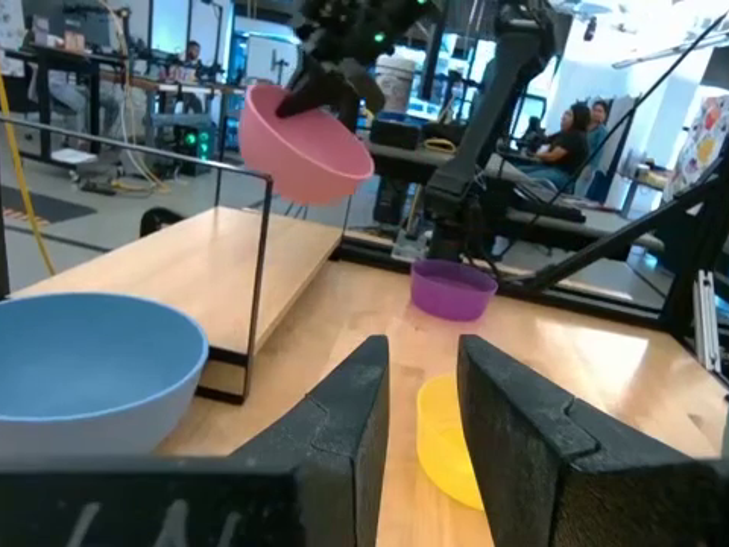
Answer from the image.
How much larger is the depth of pixel <378, 146> than that of pixel <315, 134>? Give it in centimeters. Roughly is fine. Tell me briefly.
=> Relative to pixel <315, 134>, pixel <378, 146> is further back by 53 centimetres.
How far away does pixel <55, 184> sit from the point where this was shot? Give it in centimeters. Roughly is fine. Tell me briefly.
=> From the viewpoint of this photo, pixel <55, 184> is 386 centimetres away.
Let me know the depth of pixel <56, 184>. Give it in centimeters. Roughly is fine. Tell me briefly.
=> The z-distance from the camera to pixel <56, 184> is 387 centimetres.
Which sits closer to the camera, pixel <34, 201> or pixel <541, 207>, in this frame? Tell me briefly.
=> Between pixel <34, 201> and pixel <541, 207>, the one more in the foreground is pixel <541, 207>.
Distance of pixel <284, 195> from the lens? Give it in centimeters. Roughly is fine. Tell me briefly.
=> From the lens, pixel <284, 195> is about 48 centimetres away.
